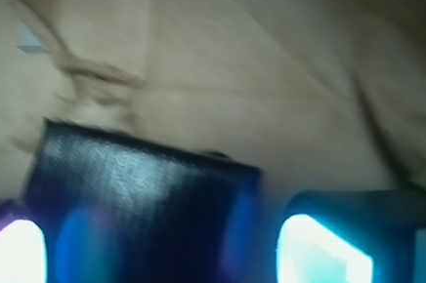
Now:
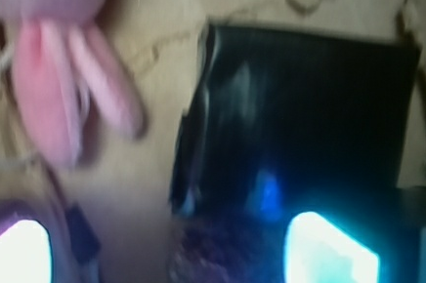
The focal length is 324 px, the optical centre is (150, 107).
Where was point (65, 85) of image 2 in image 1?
out of view
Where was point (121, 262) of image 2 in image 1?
out of view
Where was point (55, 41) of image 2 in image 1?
out of view
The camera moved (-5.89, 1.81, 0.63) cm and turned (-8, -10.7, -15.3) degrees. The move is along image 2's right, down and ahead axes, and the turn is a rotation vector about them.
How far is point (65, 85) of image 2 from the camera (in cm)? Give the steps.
In image 1: out of view, so can't triangulate
Depth ≈ 7.1 cm
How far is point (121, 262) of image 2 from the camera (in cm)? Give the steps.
In image 1: out of view, so can't triangulate
Depth ≈ 8.4 cm
